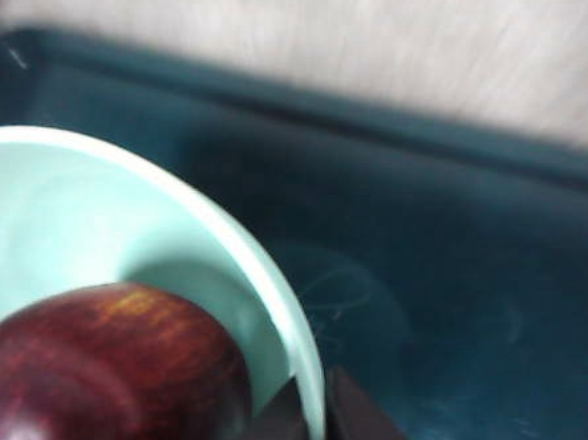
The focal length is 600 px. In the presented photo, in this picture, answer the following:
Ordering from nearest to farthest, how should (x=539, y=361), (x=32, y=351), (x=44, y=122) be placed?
(x=32, y=351) → (x=539, y=361) → (x=44, y=122)

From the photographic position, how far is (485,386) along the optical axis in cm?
17.6

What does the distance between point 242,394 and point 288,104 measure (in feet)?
0.358

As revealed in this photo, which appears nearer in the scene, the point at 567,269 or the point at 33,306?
the point at 33,306

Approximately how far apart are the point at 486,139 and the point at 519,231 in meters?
0.030

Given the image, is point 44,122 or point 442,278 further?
point 44,122

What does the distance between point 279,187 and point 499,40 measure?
0.285 feet

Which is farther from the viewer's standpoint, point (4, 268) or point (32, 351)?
point (4, 268)

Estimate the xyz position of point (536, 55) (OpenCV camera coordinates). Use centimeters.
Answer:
(7.8, -5.3, 19.3)

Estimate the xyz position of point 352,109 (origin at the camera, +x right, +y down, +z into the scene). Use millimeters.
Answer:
(19, -37, 200)

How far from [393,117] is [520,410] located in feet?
0.324

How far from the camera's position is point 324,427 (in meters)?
0.098

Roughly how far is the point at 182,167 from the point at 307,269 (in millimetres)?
59

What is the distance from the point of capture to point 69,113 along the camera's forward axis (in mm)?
230

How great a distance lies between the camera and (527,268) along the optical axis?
0.179m

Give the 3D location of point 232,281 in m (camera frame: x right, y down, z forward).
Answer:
(-0.014, 0.015, 0.141)

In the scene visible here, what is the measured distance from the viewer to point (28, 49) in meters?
0.238

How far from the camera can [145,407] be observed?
0.107 meters

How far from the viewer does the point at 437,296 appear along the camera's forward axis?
18.5 cm

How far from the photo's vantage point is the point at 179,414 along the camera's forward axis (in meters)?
0.111

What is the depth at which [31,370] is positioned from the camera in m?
0.107

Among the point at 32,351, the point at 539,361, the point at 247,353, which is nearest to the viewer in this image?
the point at 32,351

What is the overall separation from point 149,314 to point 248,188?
0.090 meters
